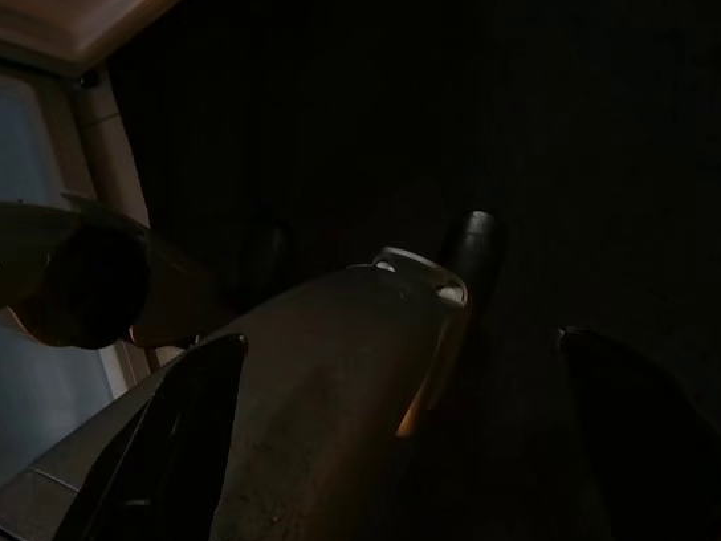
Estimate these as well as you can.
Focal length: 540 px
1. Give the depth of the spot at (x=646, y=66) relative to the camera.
20.1 inches
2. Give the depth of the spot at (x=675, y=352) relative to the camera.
21.0 inches
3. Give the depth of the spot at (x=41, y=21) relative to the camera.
24.4 inches
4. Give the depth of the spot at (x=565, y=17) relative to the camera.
20.7 inches
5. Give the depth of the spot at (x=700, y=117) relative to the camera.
19.8 inches
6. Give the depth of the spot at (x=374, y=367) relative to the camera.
6.7 inches
